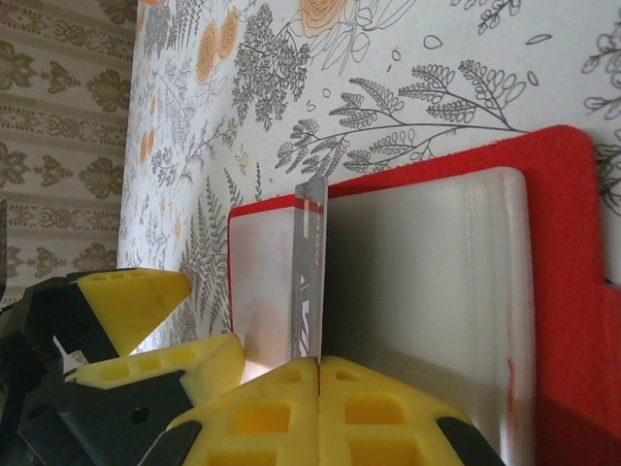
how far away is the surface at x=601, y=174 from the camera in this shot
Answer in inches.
2.7 in from the camera.
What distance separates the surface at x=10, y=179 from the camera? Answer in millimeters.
Somewhere near 547 mm.
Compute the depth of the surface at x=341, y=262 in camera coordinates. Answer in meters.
It's about 0.115 m away.
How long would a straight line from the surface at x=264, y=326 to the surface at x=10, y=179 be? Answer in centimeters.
Around 58.9 cm, point to point.
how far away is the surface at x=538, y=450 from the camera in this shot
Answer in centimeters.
Somewhere near 7.3 cm.
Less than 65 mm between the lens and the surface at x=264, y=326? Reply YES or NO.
NO
